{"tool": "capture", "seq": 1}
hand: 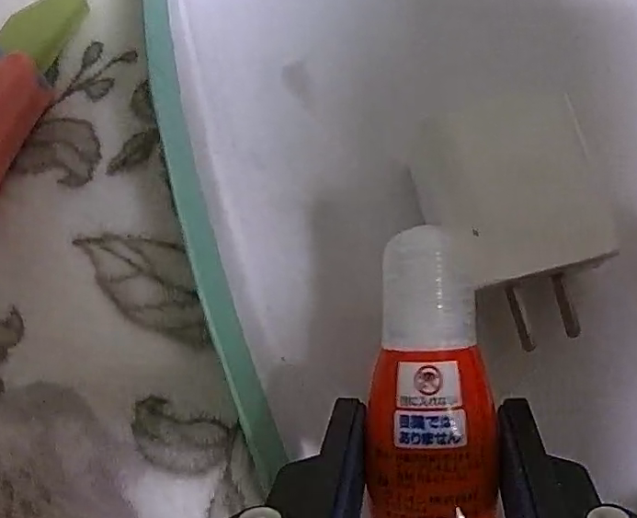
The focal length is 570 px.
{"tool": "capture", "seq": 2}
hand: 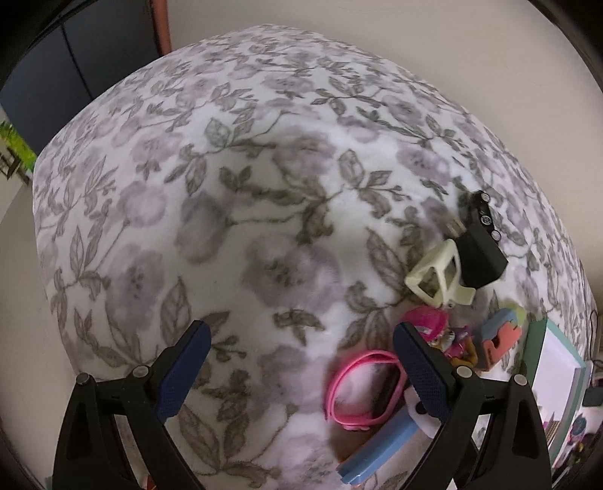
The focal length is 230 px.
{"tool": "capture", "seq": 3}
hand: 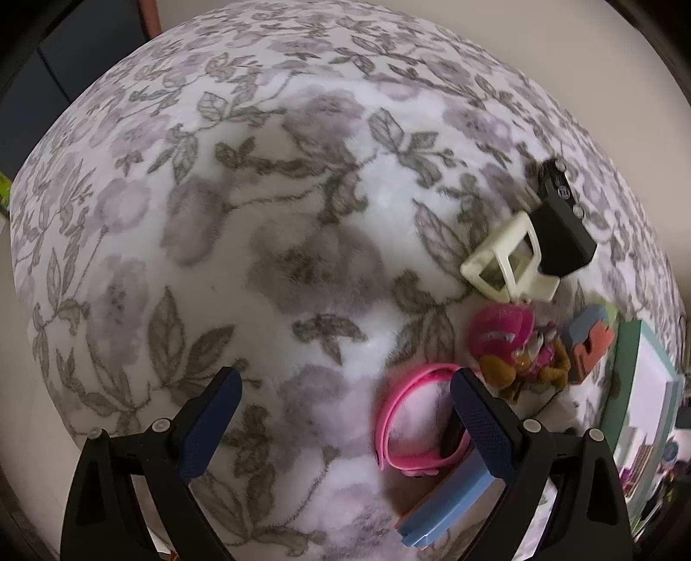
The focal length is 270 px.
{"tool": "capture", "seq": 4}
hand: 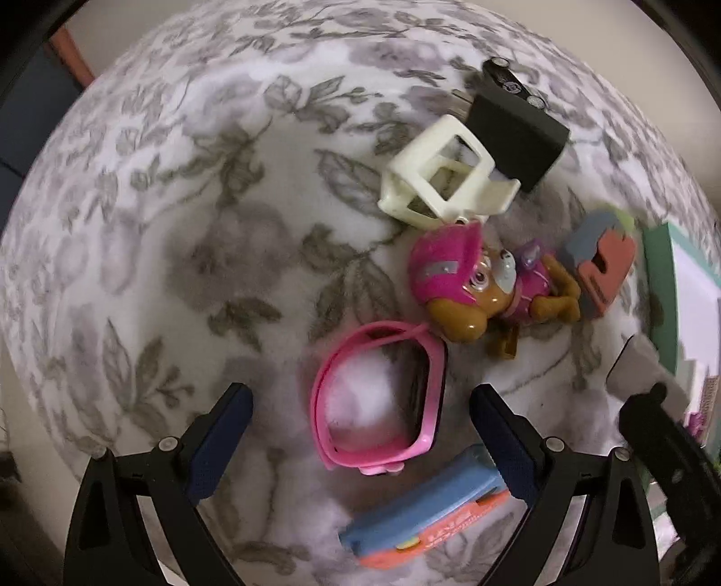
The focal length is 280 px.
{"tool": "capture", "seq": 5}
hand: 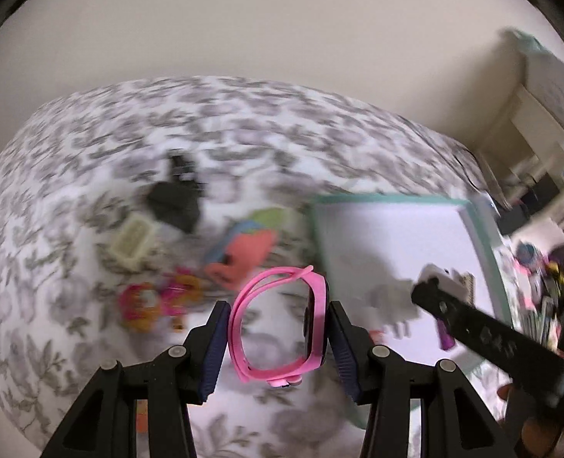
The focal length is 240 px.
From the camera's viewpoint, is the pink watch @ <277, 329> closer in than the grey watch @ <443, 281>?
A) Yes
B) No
B)

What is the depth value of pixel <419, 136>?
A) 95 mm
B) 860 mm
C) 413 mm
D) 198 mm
C)

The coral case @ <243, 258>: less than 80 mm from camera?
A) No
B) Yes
A)

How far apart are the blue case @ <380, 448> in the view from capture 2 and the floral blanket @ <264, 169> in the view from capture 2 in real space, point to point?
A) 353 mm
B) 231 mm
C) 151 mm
B)

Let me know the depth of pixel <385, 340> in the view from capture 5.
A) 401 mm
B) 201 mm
B)

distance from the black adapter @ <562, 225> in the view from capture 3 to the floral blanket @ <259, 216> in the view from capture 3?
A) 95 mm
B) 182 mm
B)

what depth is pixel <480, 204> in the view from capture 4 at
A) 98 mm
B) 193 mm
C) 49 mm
A)

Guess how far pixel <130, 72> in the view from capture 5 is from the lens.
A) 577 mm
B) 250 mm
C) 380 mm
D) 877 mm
C)

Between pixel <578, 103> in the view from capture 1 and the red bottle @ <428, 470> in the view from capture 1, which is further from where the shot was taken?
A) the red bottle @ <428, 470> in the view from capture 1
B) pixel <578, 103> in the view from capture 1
B)

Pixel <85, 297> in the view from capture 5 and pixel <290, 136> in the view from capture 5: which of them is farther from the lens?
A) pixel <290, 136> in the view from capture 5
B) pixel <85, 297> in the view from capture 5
A)

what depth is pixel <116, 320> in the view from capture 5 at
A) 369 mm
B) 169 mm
B)

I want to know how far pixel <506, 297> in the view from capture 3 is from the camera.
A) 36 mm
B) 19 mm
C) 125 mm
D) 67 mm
C)

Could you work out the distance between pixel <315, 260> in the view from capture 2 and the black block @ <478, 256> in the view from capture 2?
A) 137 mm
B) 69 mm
A)

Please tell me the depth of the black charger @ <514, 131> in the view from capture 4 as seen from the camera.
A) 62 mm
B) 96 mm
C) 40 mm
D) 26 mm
B)

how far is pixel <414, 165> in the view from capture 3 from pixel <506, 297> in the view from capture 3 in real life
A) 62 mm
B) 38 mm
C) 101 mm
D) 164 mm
C)

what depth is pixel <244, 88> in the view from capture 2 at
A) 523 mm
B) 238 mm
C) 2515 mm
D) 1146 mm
B)

